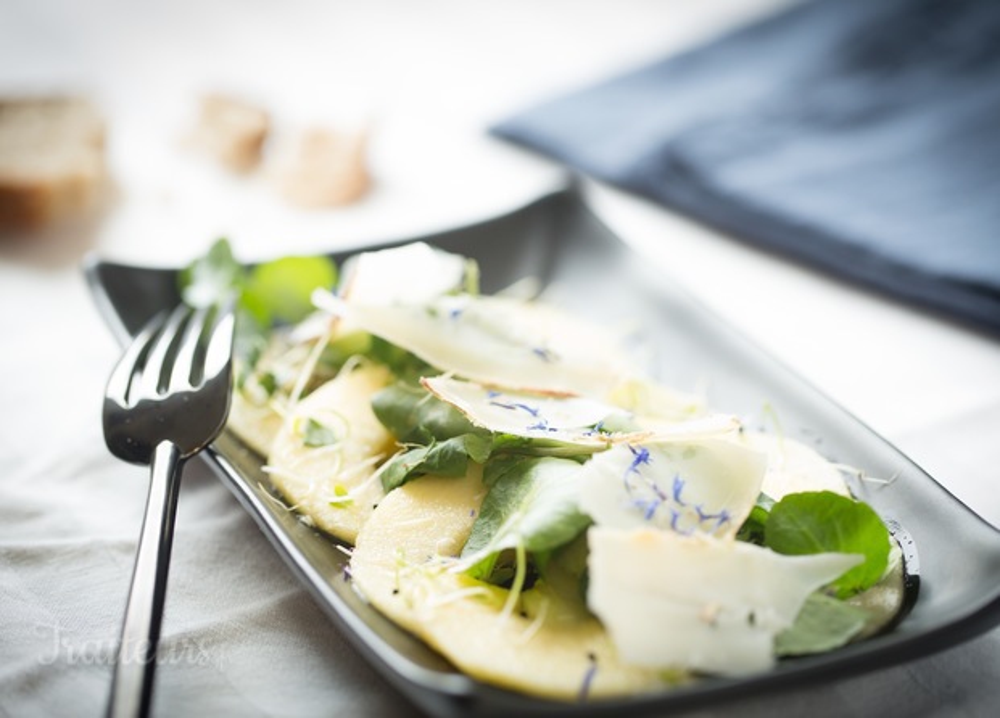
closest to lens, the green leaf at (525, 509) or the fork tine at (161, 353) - the green leaf
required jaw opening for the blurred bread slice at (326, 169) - 2.4 centimeters
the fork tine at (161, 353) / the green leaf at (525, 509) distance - 9.2 centimeters
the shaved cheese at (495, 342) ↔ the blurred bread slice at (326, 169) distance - 15.6 centimeters
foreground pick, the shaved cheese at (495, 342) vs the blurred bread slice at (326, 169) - the shaved cheese
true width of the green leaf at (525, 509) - 2.5 centimeters
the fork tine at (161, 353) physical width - 0.4 centimeters
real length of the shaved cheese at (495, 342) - 6.4 centimeters
